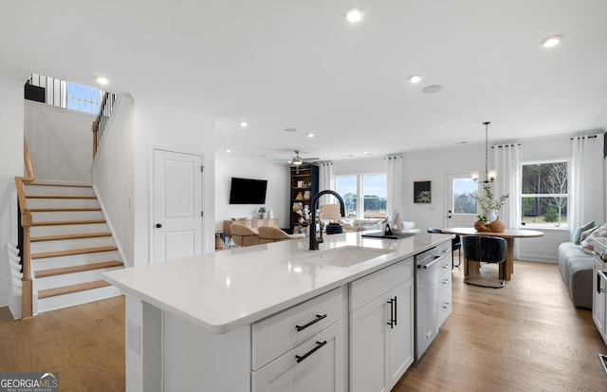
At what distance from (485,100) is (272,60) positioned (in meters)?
2.89

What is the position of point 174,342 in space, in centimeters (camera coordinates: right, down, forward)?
(-53, 60, 121)

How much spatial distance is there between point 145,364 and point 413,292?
163 cm

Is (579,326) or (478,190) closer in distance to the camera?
(579,326)

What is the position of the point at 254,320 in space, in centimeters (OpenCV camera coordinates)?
(-14, 37, 87)

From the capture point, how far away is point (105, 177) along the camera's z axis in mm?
4789

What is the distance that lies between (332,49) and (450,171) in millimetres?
5815

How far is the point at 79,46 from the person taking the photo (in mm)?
2598

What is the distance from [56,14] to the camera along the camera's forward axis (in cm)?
215

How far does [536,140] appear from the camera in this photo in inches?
244

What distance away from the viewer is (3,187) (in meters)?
3.43

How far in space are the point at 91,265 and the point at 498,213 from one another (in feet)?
24.8

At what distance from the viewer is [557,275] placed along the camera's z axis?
488 centimetres

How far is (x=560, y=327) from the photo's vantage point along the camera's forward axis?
2883mm

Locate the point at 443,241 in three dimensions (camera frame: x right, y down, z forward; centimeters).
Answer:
(125, 41, 264)

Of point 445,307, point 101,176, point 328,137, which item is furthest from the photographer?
point 328,137

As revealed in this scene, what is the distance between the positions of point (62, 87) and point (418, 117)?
6824 mm

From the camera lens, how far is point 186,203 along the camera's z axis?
4.34m

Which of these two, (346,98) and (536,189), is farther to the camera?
(536,189)

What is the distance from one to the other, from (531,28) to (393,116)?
2414 mm

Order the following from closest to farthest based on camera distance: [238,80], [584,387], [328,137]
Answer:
[584,387]
[238,80]
[328,137]

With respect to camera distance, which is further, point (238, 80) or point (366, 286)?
point (238, 80)

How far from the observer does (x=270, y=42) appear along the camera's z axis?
251 cm
